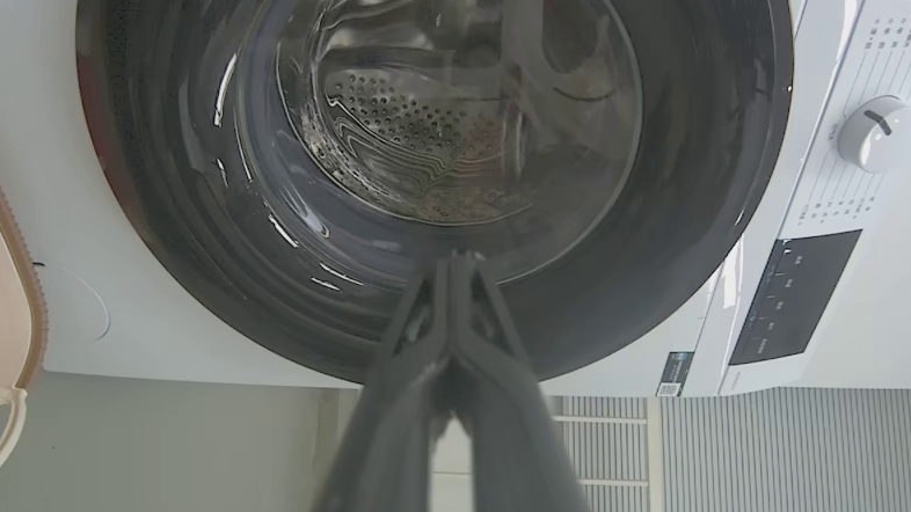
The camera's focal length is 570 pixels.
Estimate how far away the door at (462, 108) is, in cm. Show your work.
Real size ≈ 48.8 cm
Endpoints: (84, 108), (787, 108)
Size in pixels = 787 - 84 = 703 px
Depth = focal length · real size / size in pixels = 570 · 48.8 / 703 = 39.6 cm
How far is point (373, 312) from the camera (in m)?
0.51
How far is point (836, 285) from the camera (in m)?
0.53
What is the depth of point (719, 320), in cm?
53.6
